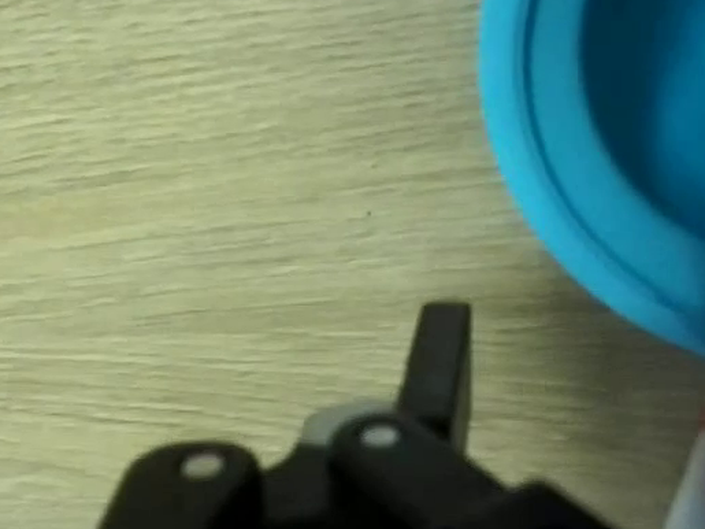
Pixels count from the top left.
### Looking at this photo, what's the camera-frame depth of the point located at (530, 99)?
About 0.15 meters from the camera.

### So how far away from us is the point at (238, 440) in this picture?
The camera is 0.32 meters from the point at (238, 440).

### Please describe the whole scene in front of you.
I'm looking down at a light wood-grain surface, with my black gripper at the bottom of the view. A round, bright blue container with a wide rim is partly visible at the upper right. At the lower right edge there's a sliver of something whitish with a bit of red, but too little shows to tell what it is.

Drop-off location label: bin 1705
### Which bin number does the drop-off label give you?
The drop-off label gives bin 1705.

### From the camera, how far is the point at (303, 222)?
Its depth is about 0.27 meters.

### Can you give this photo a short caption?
A black gripper reaches over a pale wooden surface beside a round blue container.

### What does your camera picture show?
It shows part of a round blue container on a light wood-grain surface, with my black gripper in the foreground.

